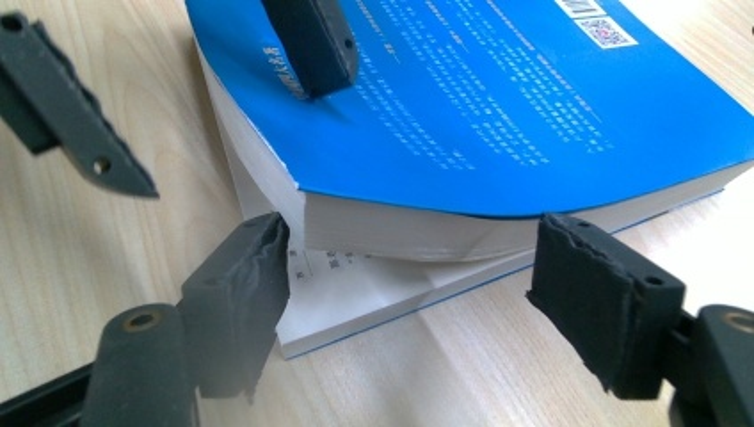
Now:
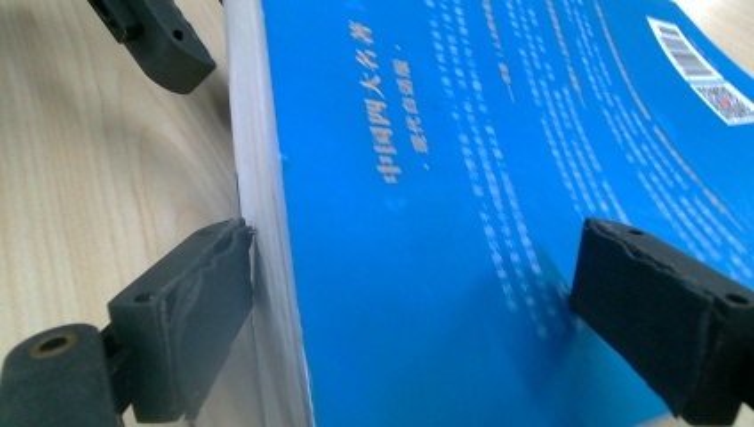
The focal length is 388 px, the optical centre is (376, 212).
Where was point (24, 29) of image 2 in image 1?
out of view
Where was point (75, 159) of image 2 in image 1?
hidden
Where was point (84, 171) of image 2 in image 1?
hidden
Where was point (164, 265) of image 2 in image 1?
on the gripper
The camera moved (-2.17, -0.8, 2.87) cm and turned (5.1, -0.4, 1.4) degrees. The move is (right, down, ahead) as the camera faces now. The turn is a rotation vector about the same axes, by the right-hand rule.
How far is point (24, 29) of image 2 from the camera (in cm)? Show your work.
In image 1: out of view, so can't triangulate
Depth: about 17.8 cm
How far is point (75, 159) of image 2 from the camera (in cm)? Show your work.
In image 1: hidden, so can't triangulate
Depth: about 14.2 cm
